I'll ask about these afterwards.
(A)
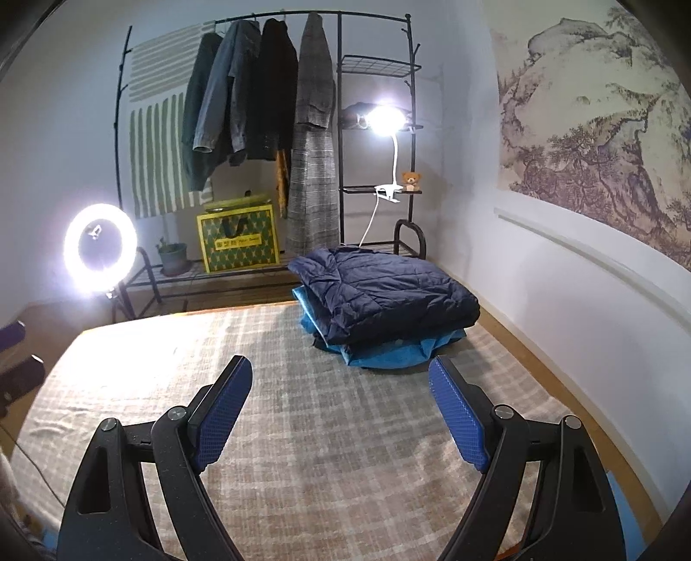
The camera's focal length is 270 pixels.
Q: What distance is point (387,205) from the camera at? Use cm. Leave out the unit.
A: 152.4
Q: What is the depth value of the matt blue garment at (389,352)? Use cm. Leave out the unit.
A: 40.8
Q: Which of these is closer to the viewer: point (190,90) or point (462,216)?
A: point (190,90)
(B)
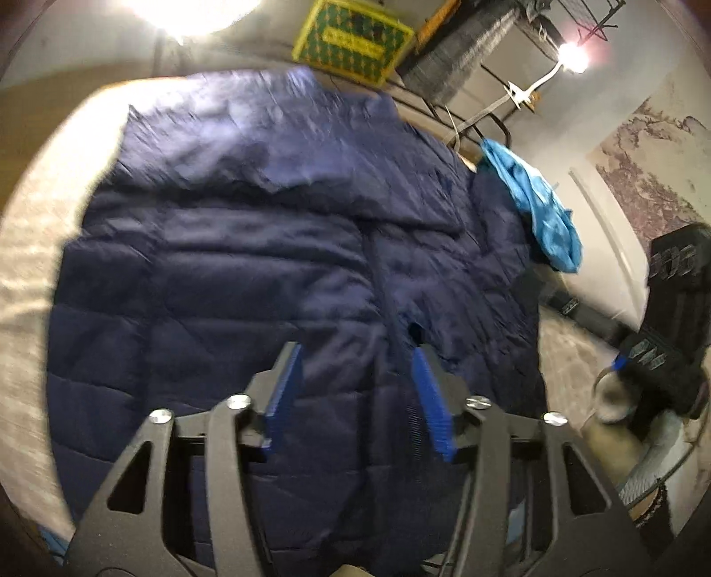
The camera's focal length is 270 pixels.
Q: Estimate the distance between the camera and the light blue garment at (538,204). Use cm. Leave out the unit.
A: 42.3
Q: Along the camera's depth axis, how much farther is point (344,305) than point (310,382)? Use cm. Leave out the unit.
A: 4.3
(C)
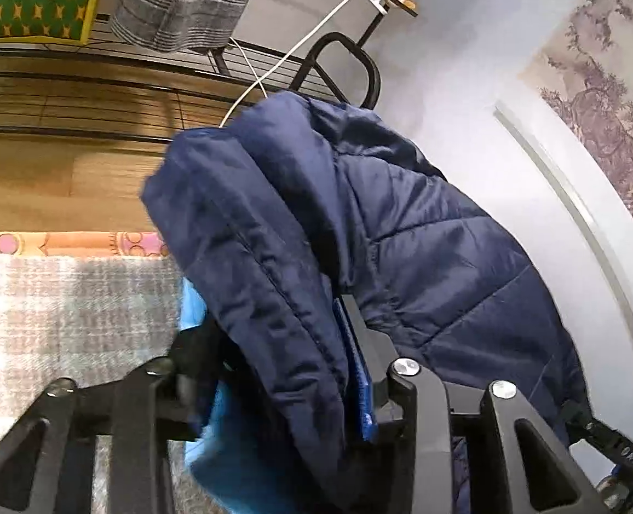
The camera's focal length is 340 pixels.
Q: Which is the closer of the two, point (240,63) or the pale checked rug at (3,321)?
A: pale checked rug at (3,321)
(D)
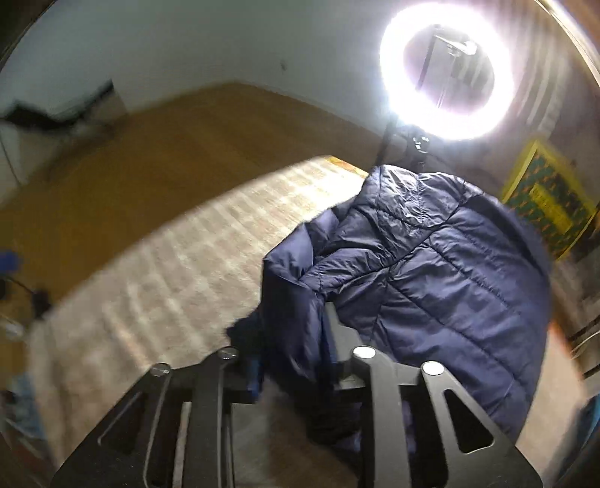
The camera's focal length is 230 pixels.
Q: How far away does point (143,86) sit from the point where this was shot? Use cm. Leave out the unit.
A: 132.0
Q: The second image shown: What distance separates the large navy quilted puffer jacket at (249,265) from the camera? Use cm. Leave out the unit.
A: 20.6
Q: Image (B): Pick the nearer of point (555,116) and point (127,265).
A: point (127,265)
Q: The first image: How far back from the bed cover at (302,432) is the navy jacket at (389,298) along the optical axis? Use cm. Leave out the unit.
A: 8.3
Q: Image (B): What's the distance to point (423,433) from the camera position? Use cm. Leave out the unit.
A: 18.0
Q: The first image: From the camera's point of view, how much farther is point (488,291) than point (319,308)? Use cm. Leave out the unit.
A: 79.1
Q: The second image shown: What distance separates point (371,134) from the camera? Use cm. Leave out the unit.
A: 40.3
